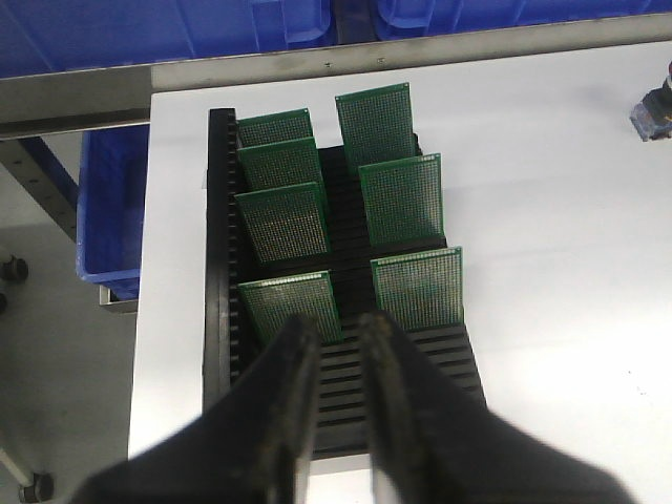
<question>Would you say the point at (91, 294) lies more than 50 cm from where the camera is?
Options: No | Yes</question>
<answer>Yes</answer>
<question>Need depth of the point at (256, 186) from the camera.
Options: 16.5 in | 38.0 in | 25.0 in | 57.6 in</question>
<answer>16.5 in</answer>
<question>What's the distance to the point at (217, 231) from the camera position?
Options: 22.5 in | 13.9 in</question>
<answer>13.9 in</answer>
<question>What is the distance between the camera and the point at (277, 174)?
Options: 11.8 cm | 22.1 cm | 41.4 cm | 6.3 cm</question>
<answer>41.4 cm</answer>
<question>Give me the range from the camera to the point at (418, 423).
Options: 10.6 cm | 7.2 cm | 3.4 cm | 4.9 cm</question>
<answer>7.2 cm</answer>
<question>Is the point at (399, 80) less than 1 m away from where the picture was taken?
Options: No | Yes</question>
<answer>Yes</answer>
